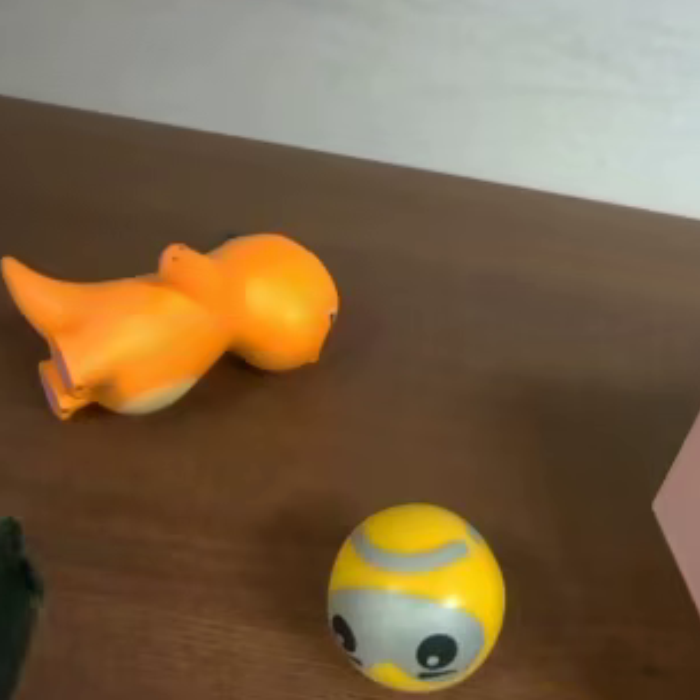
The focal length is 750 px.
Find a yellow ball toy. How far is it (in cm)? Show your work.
Pixel: (416, 593)
Endpoints: (329, 599), (503, 599)
Span in the image = 503 − 329 = 174 px
True span ≈ 5.7 cm
Distance = focal length × true span / span in the image = 750 × 5.7 / 174 = 24.6 cm
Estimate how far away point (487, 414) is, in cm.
37.7
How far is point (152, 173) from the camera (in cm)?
54.5
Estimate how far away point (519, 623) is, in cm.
27.7
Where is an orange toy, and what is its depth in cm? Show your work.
Pixel: (141, 331)
Endpoints: (46, 338), (336, 311)
Span in the image = √((336 − 46)² + (338 − 311)²) = 291 px
True span ≈ 12.9 cm
Distance = focal length × true span / span in the image = 750 × 12.9 / 291 = 33.2 cm
